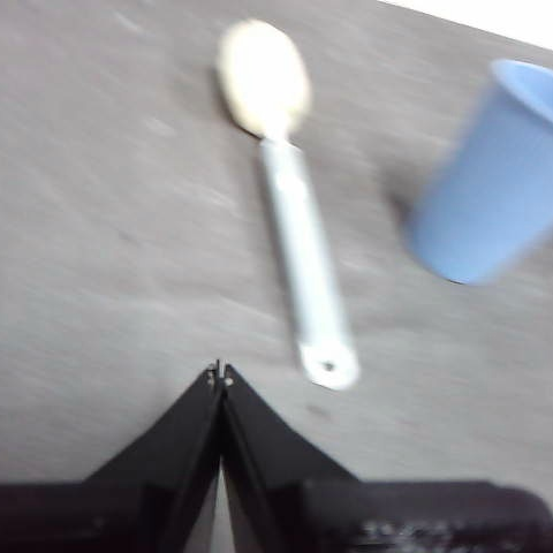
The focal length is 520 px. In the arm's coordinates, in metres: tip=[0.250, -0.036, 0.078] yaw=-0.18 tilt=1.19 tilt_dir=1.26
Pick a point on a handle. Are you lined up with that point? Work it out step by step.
Handle: pixel (322, 327)
Spot straight below the gripper: (161, 488)
Offset right in the image ≈ 0.067 m
Offset up in the image ≈ 0.080 m
Image right, in the arm's axes = (cos(yaw), sin(yaw)) = (cos(-0.18), sin(-0.18)) = (0.984, -0.179)
Image up, in the arm's axes = (-sin(yaw), cos(yaw)) = (0.179, 0.984)
Move = offset right × image right + offset up × image up = 0.067 × (0.984, -0.179) + 0.080 × (0.179, 0.984) = (0.080, 0.067) m
New position = tip + move = (0.250, -0.036) + (0.080, 0.067) = (0.330, 0.031) m
Length of the move = √(0.080² + 0.067²) = 0.104 m
Lined up (within 0.02 m)? 0.104 ≥ 0.02, so no
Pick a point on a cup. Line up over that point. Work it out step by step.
Cup: pixel (508, 187)
Spot straight below the gripper: (161, 488)
Offset right in the image ≈ 0.150 m
Offset up in the image ≈ 0.145 m
Image right, in the arm's axes = (cos(yaw), sin(yaw)) = (cos(-0.18), sin(-0.18)) = (0.984, -0.179)
Image up, in the arm's axes = (-sin(yaw), cos(yaw)) = (0.179, 0.984)
Move = offset right × image right + offset up × image up = 0.150 × (0.984, -0.179) + 0.145 × (0.179, 0.984) = (0.174, 0.116) m
New position = tip + move = (0.250, -0.036) + (0.174, 0.116) = (0.424, 0.080) m
Length of the move = √(0.174² + 0.116²) = 0.209 m
Lined up already (within 0.02 m)? 0.209 ≥ 0.02, so no
